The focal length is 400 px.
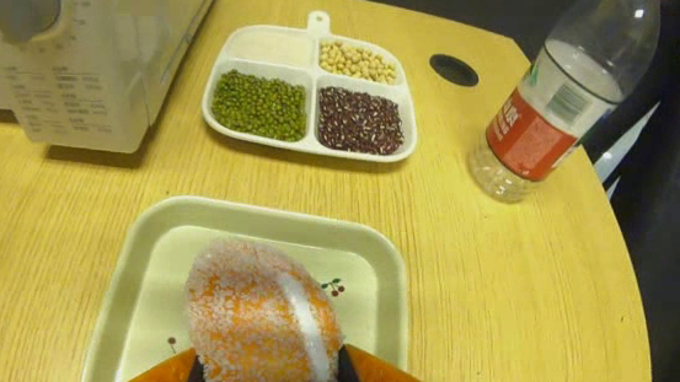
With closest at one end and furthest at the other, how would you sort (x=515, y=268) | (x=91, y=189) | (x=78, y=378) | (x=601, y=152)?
(x=78, y=378), (x=91, y=189), (x=515, y=268), (x=601, y=152)

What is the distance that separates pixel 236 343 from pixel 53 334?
11.8cm

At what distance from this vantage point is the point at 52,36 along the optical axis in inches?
4.93

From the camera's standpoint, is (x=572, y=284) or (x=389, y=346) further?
(x=572, y=284)

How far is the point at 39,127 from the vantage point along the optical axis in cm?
17.6

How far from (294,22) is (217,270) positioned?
0.322 meters

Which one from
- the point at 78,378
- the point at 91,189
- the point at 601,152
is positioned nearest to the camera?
the point at 78,378

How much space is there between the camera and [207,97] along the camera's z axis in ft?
0.824

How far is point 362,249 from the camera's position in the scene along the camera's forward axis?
0.729ft

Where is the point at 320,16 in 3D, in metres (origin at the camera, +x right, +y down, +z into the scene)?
(-0.013, -0.200, 0.362)

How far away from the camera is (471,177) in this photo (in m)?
0.291

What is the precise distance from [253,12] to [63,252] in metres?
0.314

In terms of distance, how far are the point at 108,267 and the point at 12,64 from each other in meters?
0.135

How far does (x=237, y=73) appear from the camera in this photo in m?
0.284

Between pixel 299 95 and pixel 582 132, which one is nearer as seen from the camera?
pixel 582 132

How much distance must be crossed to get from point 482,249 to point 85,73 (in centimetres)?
26.3

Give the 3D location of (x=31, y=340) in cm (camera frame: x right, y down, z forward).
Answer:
(-15.4, 9.0, 14.1)

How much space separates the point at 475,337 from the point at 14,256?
10.84 inches

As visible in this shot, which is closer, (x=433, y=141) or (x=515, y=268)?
(x=515, y=268)

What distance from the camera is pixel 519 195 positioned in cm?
28.0

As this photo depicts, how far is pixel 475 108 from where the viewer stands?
0.349 m

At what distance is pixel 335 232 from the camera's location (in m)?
0.217

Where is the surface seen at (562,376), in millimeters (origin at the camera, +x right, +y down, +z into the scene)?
(158, 138, 206)
